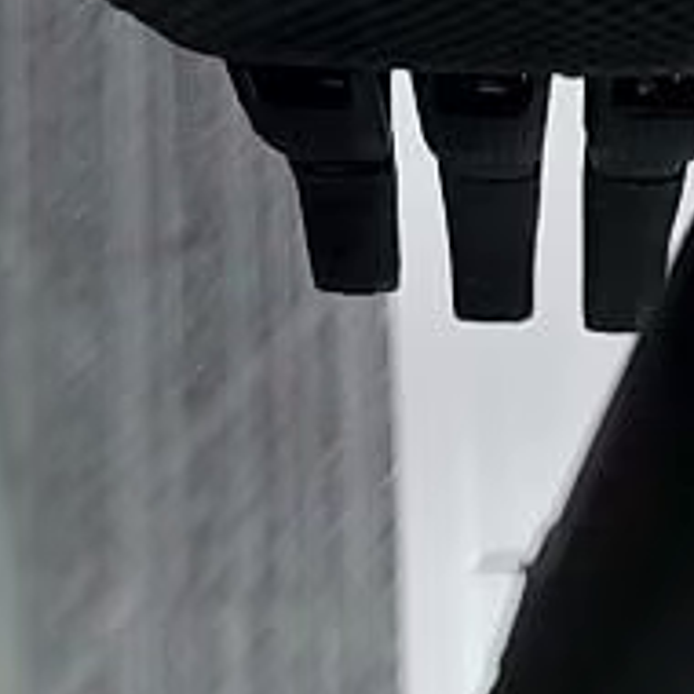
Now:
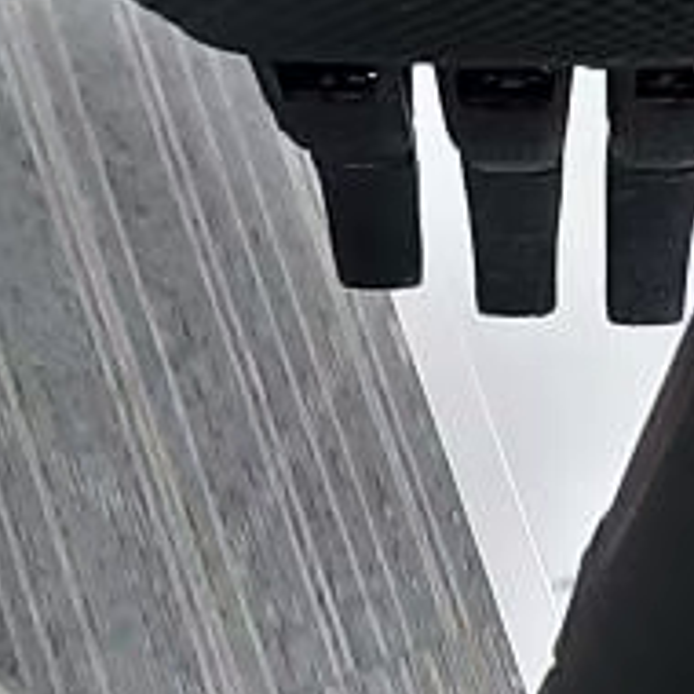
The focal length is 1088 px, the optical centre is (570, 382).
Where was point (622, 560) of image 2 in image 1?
on the gripper
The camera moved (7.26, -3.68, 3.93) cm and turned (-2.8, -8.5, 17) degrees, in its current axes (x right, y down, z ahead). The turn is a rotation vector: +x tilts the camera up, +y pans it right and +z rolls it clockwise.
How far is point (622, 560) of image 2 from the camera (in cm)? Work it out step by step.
Same point in image 1: it moves with the camera, so can't triangulate
Depth by eye ≈ 6.7 cm
